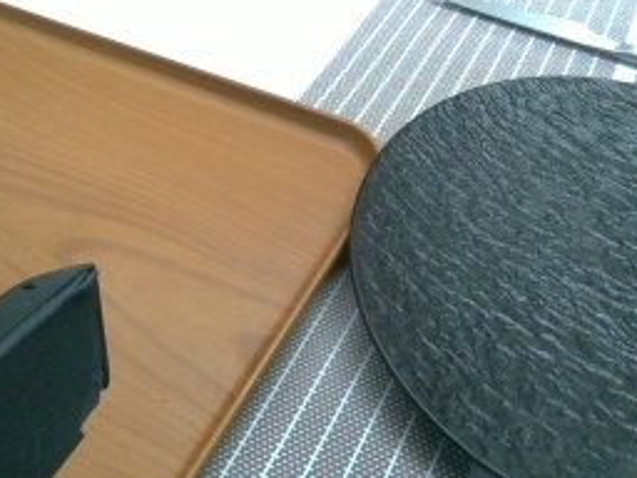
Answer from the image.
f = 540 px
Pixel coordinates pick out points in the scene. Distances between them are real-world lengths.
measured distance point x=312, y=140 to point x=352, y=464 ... 15.9 centimeters
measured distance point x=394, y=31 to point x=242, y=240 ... 18.0 centimeters
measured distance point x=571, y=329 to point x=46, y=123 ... 28.1 centimeters
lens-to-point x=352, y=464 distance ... 19.2 centimeters
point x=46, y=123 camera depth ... 29.8 centimeters
